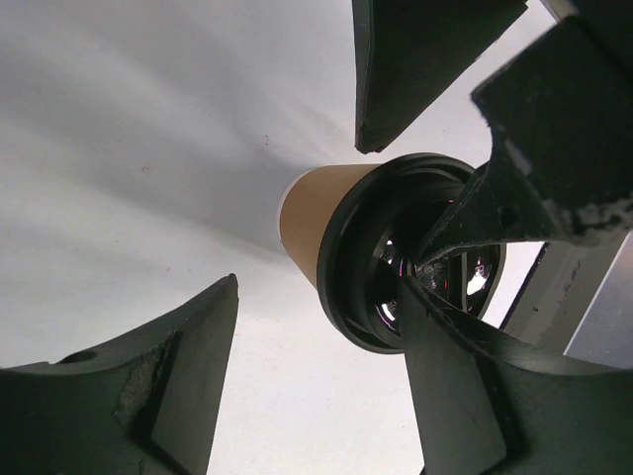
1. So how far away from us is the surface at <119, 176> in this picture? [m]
about 0.188 m
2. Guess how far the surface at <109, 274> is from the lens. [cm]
about 19.7 cm
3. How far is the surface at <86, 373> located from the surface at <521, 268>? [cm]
about 36.9 cm
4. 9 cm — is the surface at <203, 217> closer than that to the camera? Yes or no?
no
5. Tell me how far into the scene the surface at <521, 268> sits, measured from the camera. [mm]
about 354 mm
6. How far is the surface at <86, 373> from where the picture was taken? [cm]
about 6.0 cm
